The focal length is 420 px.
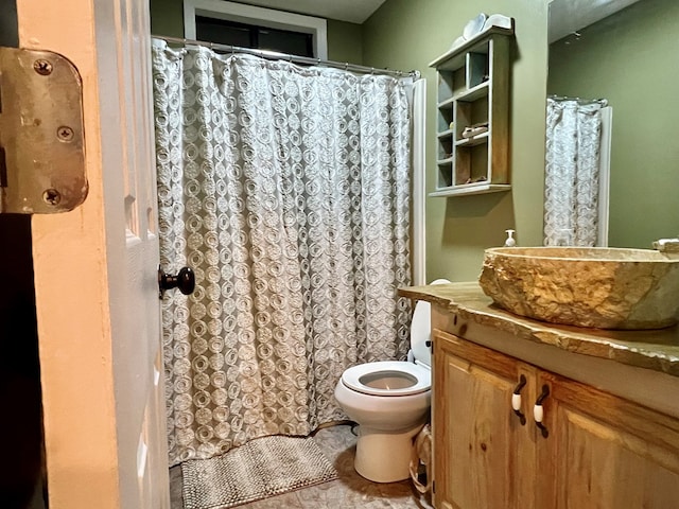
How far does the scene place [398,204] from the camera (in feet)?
7.73

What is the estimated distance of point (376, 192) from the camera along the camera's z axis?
231 centimetres

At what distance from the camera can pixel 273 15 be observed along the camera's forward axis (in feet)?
8.48

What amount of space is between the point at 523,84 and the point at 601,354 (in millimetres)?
1206

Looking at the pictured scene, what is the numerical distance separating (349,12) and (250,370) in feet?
7.40

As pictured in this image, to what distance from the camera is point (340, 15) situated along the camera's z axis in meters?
2.70

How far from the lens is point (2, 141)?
0.83ft

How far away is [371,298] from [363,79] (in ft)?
3.93

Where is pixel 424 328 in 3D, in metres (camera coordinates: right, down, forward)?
(0.43, 0.37, 2.09)

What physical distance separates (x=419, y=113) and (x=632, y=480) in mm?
1950

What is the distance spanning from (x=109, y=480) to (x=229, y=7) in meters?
2.78

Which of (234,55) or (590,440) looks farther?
(234,55)

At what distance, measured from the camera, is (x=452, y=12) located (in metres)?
2.01

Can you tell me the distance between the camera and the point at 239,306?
80.5 inches

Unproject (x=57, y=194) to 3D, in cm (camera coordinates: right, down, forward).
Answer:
(-18, -4, 26)

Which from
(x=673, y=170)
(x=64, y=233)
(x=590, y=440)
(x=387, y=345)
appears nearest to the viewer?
(x=64, y=233)

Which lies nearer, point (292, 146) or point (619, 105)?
point (619, 105)

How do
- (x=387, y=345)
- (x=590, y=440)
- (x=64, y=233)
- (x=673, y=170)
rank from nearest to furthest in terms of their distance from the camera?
(x=64, y=233) → (x=590, y=440) → (x=673, y=170) → (x=387, y=345)

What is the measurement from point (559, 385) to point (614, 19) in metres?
1.15

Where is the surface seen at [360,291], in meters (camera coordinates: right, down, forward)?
(0.12, 0.21, 2.35)

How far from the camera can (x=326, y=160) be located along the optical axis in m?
2.20

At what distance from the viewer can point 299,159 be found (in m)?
2.14

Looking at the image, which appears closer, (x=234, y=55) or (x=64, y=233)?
(x=64, y=233)
